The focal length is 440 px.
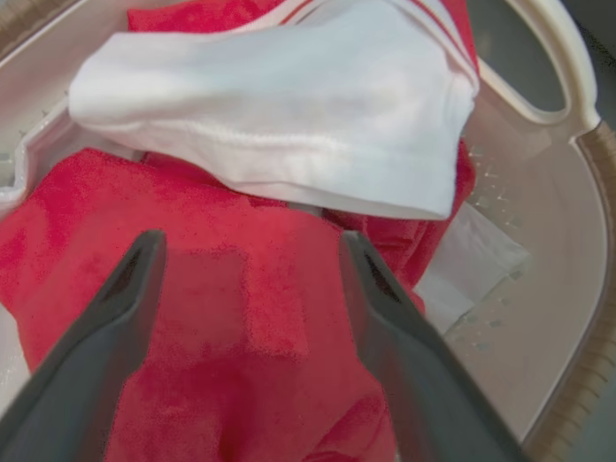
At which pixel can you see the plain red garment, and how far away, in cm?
(248,359), 13.6 cm

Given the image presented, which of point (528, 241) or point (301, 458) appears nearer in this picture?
point (301, 458)

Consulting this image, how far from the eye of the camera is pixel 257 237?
0.15 m

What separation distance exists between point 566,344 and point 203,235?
14.6 cm

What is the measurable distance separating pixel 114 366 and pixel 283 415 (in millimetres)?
77

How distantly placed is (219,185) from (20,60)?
0.08 meters

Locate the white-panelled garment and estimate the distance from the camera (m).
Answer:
(294,111), 0.138 m

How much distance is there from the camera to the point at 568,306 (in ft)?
0.63

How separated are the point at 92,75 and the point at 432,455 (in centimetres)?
13.3

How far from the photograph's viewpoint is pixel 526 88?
0.19 m

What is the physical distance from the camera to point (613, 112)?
38.1 centimetres

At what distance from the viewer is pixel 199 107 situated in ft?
0.44

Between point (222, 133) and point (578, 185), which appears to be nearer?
point (222, 133)

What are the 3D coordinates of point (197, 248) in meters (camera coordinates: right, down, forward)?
(-0.038, 0.006, 0.146)

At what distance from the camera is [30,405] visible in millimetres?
57

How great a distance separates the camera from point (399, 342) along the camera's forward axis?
3.09 inches

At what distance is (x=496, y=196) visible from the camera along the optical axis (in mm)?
231

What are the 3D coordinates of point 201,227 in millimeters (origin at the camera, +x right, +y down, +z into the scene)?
(-37, -1, 149)

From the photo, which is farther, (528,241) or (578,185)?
(528,241)
